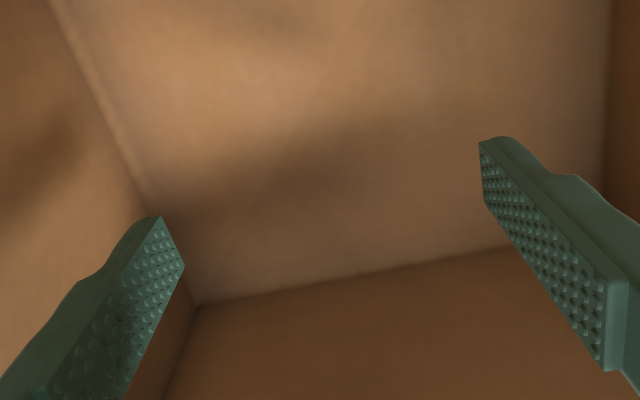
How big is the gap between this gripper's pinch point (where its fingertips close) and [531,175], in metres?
0.065

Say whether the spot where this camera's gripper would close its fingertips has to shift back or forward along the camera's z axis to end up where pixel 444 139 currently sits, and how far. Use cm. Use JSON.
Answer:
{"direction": "forward", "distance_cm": 8.3}

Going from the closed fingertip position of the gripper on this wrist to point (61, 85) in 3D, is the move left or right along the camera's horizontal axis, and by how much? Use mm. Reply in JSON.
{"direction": "left", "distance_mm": 114}

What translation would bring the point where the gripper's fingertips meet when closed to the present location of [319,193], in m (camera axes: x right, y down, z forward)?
(-0.001, -0.006, 0.098)

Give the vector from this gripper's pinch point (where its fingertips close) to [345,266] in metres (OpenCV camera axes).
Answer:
(0.015, 0.037, 0.121)

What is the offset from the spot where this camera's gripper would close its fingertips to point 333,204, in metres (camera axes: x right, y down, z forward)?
(0.007, 0.000, 0.101)

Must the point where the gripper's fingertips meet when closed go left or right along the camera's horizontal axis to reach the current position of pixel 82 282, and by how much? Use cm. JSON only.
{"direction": "left", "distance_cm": 6.4}

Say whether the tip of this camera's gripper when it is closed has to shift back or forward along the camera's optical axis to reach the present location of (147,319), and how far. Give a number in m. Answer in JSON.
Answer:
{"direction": "back", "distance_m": 0.021}

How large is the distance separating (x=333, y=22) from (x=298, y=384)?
16.9 centimetres

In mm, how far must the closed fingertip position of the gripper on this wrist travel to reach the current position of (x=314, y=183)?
96

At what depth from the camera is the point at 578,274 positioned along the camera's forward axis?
0.271 feet

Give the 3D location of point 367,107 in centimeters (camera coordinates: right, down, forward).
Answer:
(2.4, -4.7, 22.2)

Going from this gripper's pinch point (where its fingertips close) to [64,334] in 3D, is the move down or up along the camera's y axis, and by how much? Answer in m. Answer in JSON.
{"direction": "down", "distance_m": 0.027}

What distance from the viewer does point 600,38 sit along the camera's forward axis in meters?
0.205

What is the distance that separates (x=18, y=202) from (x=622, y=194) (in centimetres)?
26.6

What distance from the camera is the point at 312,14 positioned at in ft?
0.663

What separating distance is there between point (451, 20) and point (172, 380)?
0.733 ft

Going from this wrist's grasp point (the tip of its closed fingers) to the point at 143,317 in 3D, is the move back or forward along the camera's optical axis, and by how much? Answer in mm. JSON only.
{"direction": "back", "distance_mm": 23}

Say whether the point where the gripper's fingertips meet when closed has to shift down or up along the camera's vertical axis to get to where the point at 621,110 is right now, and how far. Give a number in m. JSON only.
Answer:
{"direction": "up", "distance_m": 0.045}

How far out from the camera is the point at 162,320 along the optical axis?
23.5 cm
